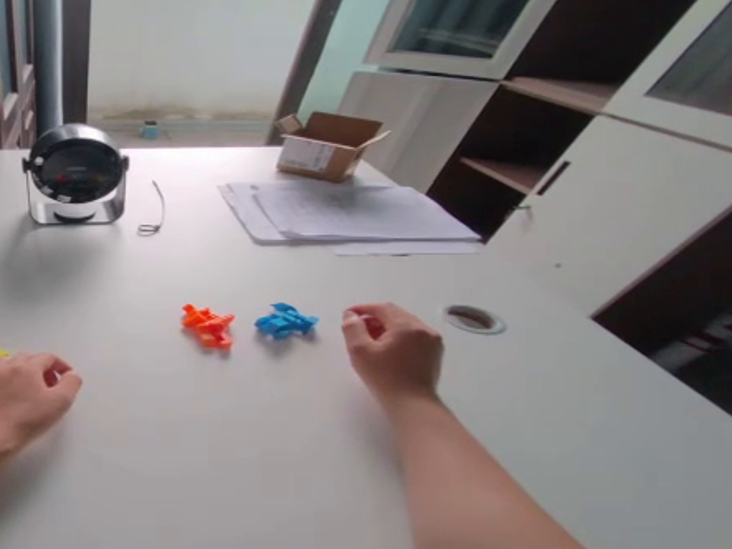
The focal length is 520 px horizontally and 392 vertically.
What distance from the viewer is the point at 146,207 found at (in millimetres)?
819

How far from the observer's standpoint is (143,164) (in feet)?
3.23

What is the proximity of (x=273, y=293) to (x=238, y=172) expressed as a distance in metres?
0.46

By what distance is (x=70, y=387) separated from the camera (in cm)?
40.1

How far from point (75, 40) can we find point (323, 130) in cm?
128.5

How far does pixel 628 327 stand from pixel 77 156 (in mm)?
1710

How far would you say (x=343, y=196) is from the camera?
3.365 feet

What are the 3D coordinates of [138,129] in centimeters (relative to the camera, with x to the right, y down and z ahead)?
(-116.2, -114.6, 289.0)

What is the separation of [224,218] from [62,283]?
33.3 centimetres

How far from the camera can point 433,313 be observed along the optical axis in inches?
30.54

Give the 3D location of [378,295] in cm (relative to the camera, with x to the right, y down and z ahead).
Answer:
(1.4, 3.6, 76.2)

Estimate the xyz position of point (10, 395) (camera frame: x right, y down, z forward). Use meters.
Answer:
(-0.266, 0.136, 0.360)

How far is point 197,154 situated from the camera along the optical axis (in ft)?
3.58

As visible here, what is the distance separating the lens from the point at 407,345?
56.0cm

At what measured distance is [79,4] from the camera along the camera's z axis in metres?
1.59

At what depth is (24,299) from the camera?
53.4 centimetres
